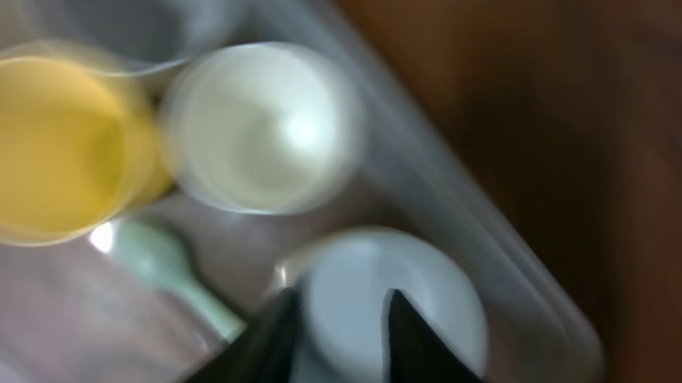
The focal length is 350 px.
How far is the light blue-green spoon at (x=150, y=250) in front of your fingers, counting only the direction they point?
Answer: around 119 mm
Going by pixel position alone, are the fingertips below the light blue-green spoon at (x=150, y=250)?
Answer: yes
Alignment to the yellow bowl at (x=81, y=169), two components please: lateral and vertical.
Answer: left: 143 mm, up: 3 mm
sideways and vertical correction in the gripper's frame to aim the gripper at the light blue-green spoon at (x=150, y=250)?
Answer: left: 125 mm, down: 61 mm
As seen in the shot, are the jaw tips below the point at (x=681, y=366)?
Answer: no
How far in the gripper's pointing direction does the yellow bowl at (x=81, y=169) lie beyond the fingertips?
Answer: around 105 mm
